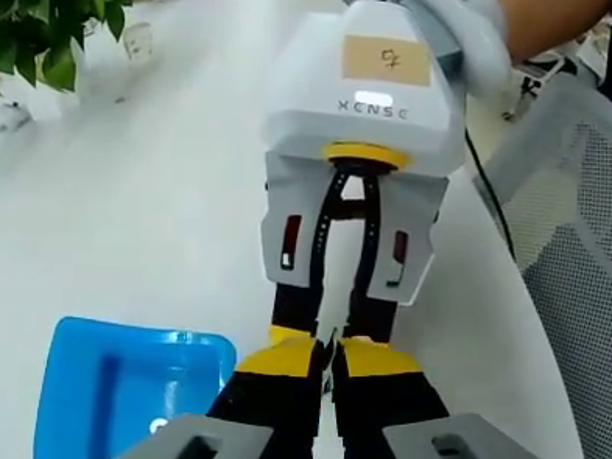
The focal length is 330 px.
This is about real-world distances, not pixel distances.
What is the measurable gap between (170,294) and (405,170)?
21.1 centimetres

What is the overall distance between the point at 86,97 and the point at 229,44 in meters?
0.323

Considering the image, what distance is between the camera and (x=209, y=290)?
0.805 feet

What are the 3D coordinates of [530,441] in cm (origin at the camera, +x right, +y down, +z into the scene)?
(15.1, 15.6, 15.4)

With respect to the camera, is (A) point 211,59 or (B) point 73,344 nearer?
(B) point 73,344

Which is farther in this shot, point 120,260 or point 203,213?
point 203,213

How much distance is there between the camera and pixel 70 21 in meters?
0.306

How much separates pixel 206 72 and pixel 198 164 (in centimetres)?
26.6

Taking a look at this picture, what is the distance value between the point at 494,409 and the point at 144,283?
11.04 inches

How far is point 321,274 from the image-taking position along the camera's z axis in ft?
0.525

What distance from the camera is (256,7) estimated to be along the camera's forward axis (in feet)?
2.868

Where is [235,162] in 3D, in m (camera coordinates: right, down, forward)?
(-0.076, -0.071, 0.344)

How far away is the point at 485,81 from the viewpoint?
8.6cm

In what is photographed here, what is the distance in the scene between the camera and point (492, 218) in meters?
0.291

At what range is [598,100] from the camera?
190mm

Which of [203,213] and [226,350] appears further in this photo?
[203,213]

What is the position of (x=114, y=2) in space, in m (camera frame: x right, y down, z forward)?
(-0.293, -0.321, 0.337)

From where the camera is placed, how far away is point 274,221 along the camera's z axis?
158 millimetres

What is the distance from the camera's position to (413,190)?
0.142 meters

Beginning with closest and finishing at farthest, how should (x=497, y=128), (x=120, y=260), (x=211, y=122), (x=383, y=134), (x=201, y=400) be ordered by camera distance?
(x=383, y=134) < (x=201, y=400) < (x=120, y=260) < (x=211, y=122) < (x=497, y=128)

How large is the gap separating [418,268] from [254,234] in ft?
0.538

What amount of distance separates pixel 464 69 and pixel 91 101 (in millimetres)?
599

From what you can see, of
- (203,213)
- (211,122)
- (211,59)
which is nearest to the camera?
(203,213)
